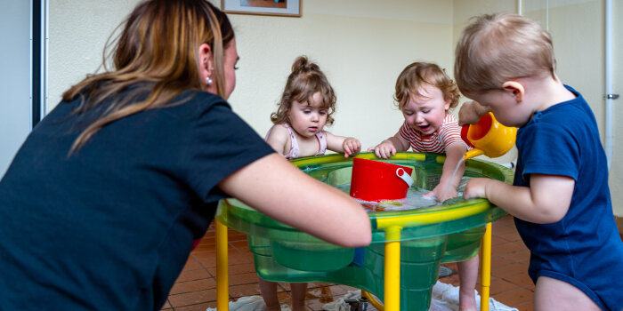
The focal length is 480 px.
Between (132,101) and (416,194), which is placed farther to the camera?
(416,194)

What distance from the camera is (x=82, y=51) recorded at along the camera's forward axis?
3.19 meters

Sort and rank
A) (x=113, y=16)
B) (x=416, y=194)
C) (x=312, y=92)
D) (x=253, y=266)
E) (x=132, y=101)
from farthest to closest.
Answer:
(x=113, y=16) → (x=253, y=266) → (x=312, y=92) → (x=416, y=194) → (x=132, y=101)

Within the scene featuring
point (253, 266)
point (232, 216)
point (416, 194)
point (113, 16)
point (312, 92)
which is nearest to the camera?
point (232, 216)

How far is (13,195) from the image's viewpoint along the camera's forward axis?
28.4 inches

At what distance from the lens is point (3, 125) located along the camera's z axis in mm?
3166

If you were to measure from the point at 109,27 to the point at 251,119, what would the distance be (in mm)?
1151

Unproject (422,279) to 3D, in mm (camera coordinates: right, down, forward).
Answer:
(260, 291, 1127)

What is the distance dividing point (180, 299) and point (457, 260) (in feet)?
3.99

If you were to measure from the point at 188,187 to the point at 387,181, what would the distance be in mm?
656

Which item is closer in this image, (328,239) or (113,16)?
(328,239)

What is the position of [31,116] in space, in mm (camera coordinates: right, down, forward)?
(-1862, -258, 3199)

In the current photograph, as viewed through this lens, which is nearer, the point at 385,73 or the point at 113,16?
the point at 113,16

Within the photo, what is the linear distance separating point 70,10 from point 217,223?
102 inches

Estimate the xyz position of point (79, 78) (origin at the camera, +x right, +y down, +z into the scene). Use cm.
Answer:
(-152, -50, 315)

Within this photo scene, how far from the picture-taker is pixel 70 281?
2.23 ft

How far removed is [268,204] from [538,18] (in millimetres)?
3209

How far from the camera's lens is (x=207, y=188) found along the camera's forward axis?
671mm

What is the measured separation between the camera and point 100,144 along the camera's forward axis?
26.8 inches

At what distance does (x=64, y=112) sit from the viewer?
2.52ft

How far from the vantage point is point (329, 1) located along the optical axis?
145 inches

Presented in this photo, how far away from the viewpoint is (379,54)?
12.8ft

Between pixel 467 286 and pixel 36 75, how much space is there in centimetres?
294
